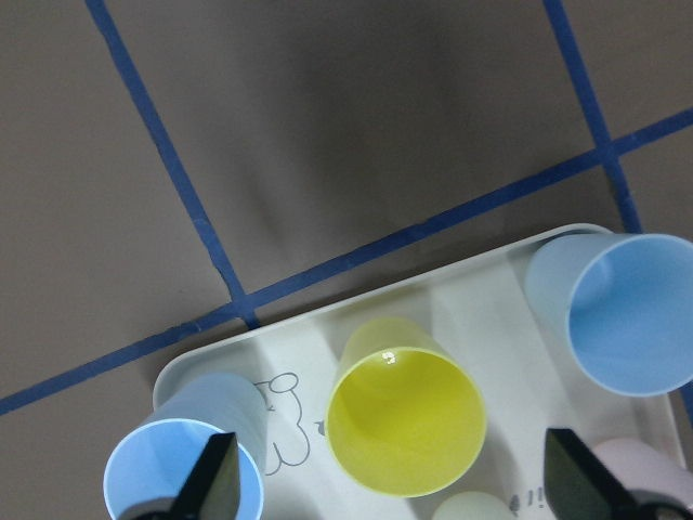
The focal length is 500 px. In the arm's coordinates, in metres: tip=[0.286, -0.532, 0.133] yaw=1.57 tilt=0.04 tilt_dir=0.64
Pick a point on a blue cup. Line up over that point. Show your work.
Blue cup: at (612, 293)
Spot straight below the gripper: (371, 349)
Error right in the image ≈ 0.143 m
Error up in the image ≈ 0.017 m
Image right, in the arm's axes = (cos(yaw), sin(yaw)) = (cos(1.57), sin(1.57)) = (0.001, 1.000)
Image up, in the arm's axes = (-sin(yaw), cos(yaw)) = (-1.000, 0.001)
Move = error right × image right + error up × image up = 0.143 × (0.001, 1.000) + 0.017 × (-1.000, 0.001) = (-0.017, 0.143) m
Goal = tip + move = (0.286, -0.532) + (-0.017, 0.143) = (0.269, -0.389) m
Distance to move = √((-0.017)² + 0.143²) = 0.144 m
Lined up before moving (within 0.02 m)? 0.144 ≥ 0.02, so no
